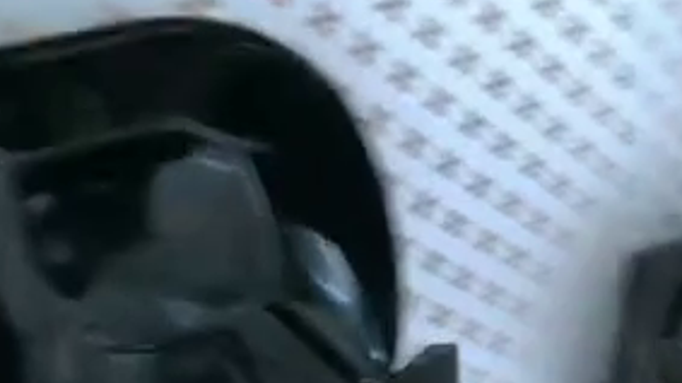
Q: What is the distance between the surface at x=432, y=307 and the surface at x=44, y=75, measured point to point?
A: about 0.104 m
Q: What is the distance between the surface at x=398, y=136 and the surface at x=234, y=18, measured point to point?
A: about 0.045 m
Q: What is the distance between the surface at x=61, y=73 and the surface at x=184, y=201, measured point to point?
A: about 0.029 m
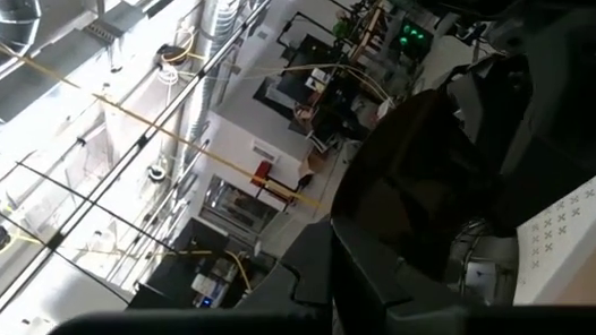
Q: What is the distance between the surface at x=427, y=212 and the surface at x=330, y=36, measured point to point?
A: about 5.059 m
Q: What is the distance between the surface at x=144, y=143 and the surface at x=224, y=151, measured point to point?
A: about 1.251 m
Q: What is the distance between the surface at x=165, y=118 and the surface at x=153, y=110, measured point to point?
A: about 0.169 m
